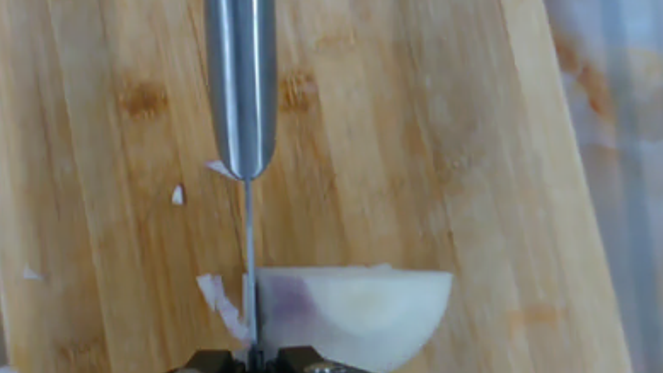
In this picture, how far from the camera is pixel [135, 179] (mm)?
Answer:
Close to 303 millimetres.
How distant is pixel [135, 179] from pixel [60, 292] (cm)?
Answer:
It's about 5.3 centimetres.
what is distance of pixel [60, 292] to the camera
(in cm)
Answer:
It's 29.8 centimetres away.
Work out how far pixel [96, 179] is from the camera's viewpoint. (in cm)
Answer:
30.1 centimetres or so.
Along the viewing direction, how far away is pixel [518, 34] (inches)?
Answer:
The camera is 12.6 inches from pixel [518, 34].
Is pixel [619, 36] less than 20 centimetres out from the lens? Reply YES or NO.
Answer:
NO
